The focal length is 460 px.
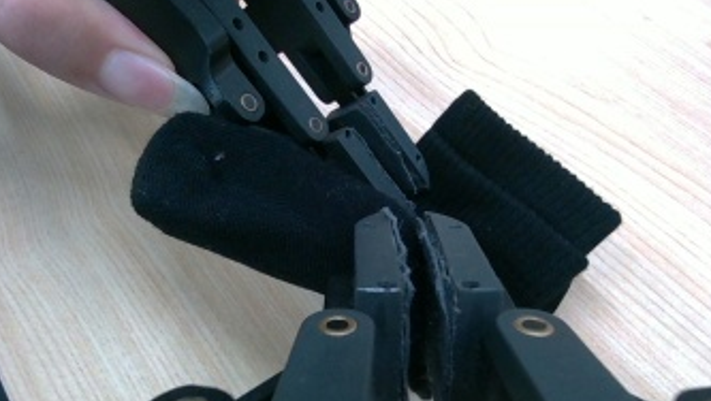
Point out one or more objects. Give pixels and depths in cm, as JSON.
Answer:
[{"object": "sock", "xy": [267, 199], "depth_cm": 9.6}]

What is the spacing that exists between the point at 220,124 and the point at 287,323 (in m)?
0.083

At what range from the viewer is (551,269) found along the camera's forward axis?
13.6 cm

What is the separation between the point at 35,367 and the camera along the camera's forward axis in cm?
14.7

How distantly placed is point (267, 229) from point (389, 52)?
17.1 cm

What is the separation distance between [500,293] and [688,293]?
14.3cm

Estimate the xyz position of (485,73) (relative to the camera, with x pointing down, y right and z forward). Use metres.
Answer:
(-0.064, 0.066, 0.236)

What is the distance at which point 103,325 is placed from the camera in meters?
0.156

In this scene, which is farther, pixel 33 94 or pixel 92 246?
pixel 33 94

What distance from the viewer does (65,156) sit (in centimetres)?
19.5

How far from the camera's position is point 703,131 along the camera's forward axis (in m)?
0.219

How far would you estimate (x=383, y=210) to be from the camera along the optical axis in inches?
4.02

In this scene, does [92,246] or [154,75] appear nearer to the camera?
[154,75]

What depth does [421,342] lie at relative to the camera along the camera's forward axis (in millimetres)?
91

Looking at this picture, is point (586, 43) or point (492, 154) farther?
point (586, 43)

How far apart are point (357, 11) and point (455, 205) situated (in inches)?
2.99

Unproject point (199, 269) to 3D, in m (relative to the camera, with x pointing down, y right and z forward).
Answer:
(0.025, -0.057, 0.169)

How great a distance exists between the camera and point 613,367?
0.154 m
